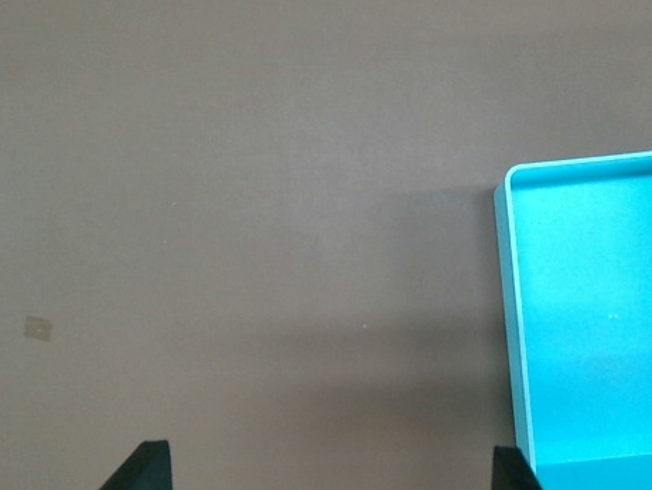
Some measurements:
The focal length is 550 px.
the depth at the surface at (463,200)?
Somewhere near 55.9 cm.
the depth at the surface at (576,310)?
Somewhere near 54.7 cm.
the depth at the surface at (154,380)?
Somewhere near 60.0 cm.
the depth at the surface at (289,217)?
Somewhere near 58.0 cm.
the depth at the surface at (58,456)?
Somewhere near 61.4 cm.
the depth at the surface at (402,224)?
Somewhere near 56.7 cm.
